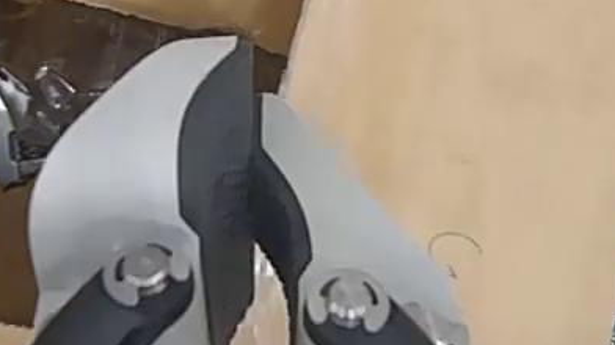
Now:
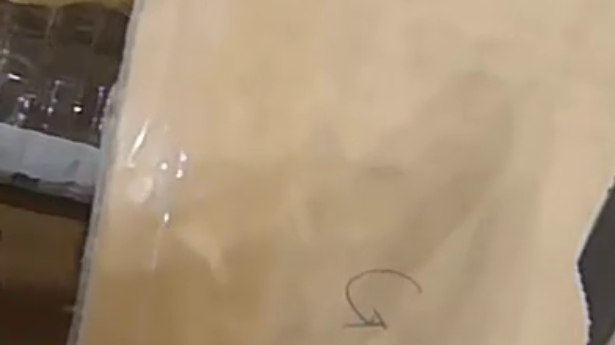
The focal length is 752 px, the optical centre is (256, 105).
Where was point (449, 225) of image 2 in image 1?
[498, 206]
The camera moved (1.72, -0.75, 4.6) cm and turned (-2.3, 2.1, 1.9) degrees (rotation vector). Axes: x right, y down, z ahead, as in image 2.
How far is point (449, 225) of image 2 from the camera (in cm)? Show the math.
Same point in image 1: (498, 206)
Lens distortion: small
Without the rotation = (498, 206) rotated by (2.3, -2.1, -1.9) degrees = (470, 167)
Shift in y = 167 - 225 = -58 px
Pixels from centre = 167 - 105 = 62 px
Depth = (focal length * move down - pixels from centre * move ahead) / shift = (752 * (-0.75) - 62 * 4.6) / (-58) = (-564 - 285.2) / (-58) = -849.2 / (-58) = 14.6 cm
